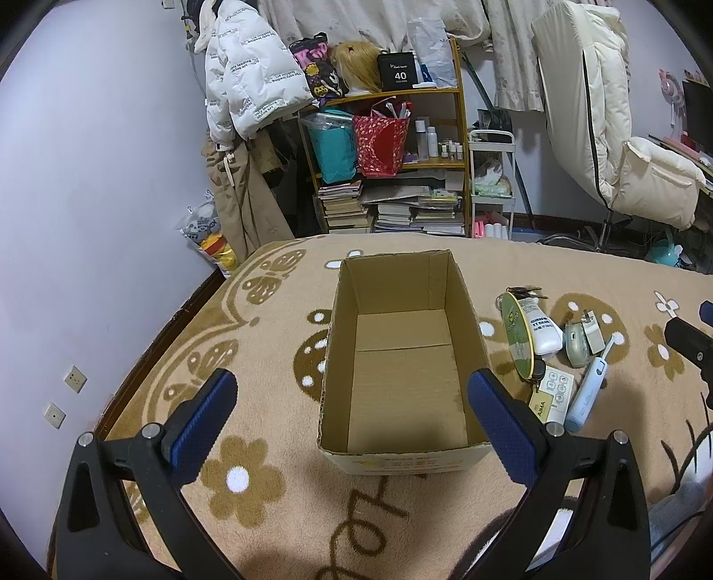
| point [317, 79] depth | 86cm |
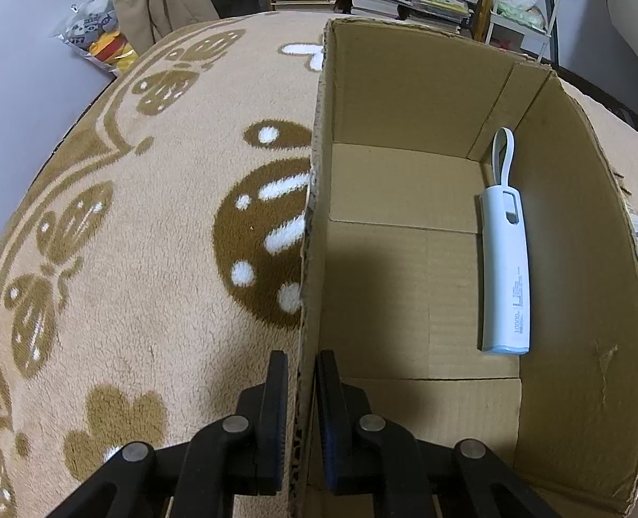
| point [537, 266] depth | 17cm |
